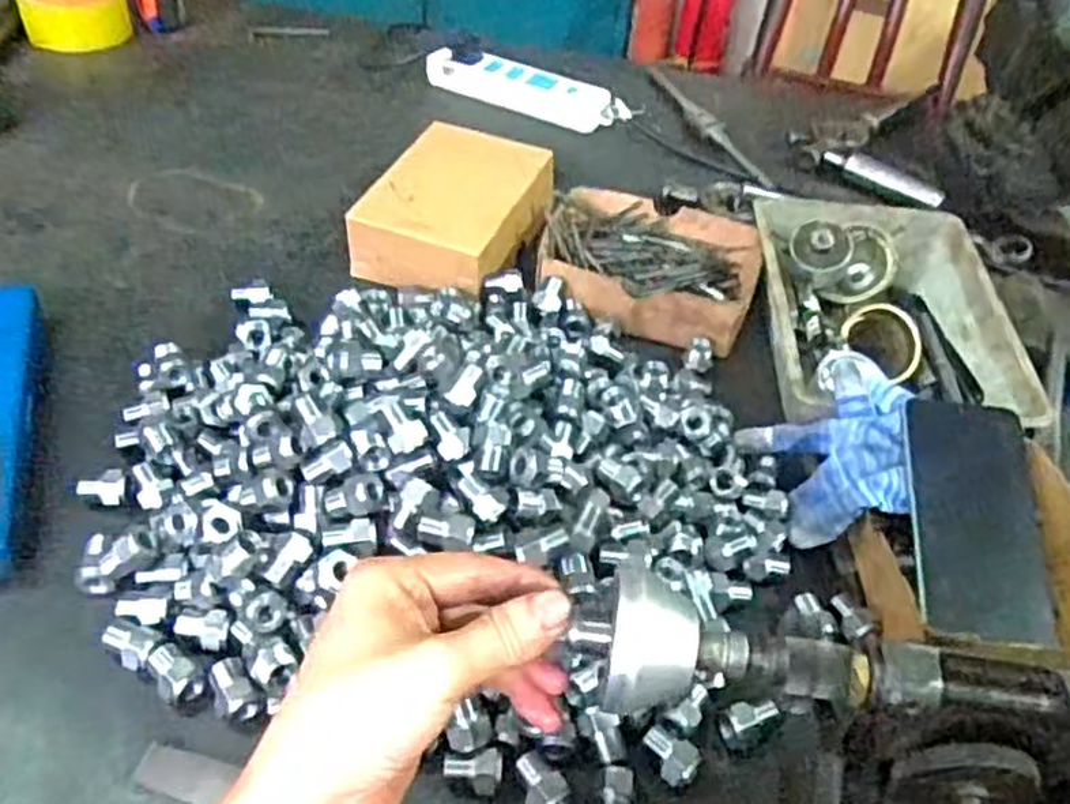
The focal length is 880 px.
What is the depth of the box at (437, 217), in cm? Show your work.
Edge pixels: (345, 214), (544, 214)
True size ~ 16.8 cm
Apparent size = 544 - 345 = 199 px
Depth = focal length * true size / apparent size = 880 * 16.8 / 199 = 74.3 cm
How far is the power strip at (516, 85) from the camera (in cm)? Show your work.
Edge pixels: (426, 56), (630, 119)
True size ~ 23.2 cm
Apparent size = sqrt((630 - 426)**2 + (119 - 56)**2) = 214 px
Depth = focal length * true size / apparent size = 880 * 23.2 / 214 = 95.4 cm
